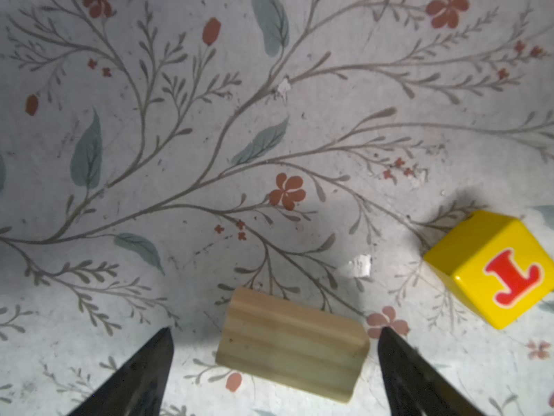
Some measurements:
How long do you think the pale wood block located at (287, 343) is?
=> 5.9 centimetres
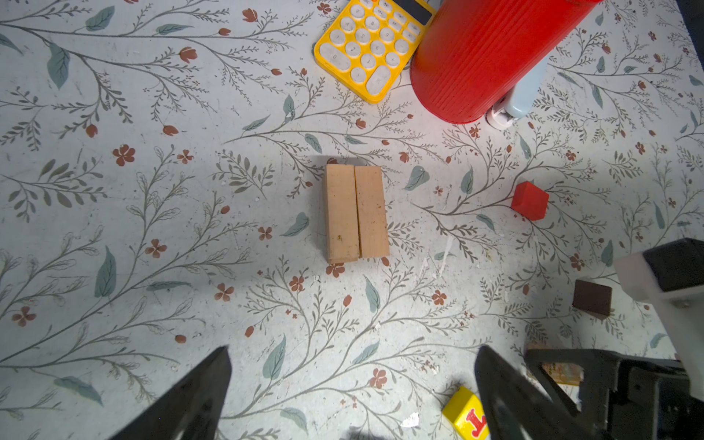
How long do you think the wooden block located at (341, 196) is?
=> 7.8 centimetres
